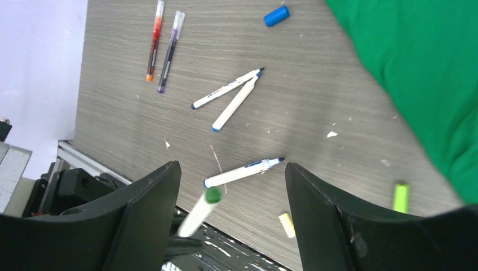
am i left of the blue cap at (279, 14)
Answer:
yes
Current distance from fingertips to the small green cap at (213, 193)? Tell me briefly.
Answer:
Around 3.3 cm, I'd say.
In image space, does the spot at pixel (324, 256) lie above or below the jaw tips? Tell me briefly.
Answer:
The spot at pixel (324, 256) appears below the jaw tips in the picture.
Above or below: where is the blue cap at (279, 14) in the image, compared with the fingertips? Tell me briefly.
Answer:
The blue cap at (279, 14) appears above the fingertips in the image.
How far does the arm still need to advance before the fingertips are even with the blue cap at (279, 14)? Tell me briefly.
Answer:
23.6 cm ahead.
